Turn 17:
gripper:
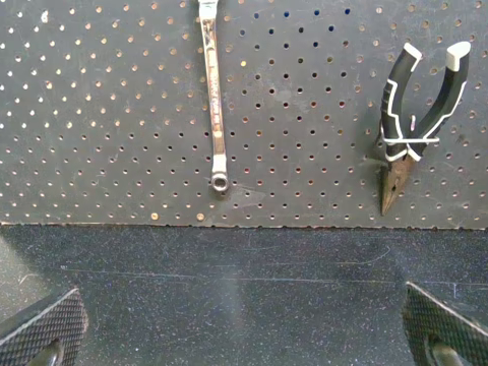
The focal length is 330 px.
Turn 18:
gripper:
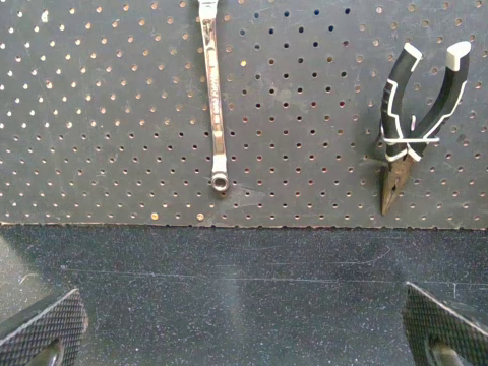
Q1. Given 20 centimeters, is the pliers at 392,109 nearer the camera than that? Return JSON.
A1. {"value": false}

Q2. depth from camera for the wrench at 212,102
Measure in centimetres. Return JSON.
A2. {"value_cm": 31.1}

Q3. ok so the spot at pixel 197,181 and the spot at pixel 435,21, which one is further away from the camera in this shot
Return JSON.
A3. {"value": "spot at pixel 197,181"}

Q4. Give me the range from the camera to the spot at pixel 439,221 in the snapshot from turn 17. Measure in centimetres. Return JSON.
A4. {"value_cm": 34.7}

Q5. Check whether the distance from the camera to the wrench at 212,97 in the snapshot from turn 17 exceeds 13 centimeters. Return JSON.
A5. {"value": true}

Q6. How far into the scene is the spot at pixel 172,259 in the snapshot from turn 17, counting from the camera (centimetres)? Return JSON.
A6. {"value_cm": 32.8}

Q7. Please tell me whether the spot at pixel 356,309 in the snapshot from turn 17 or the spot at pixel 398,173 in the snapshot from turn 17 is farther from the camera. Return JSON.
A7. {"value": "spot at pixel 398,173 in the snapshot from turn 17"}

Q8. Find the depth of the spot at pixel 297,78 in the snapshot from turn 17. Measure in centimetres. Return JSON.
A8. {"value_cm": 30.5}

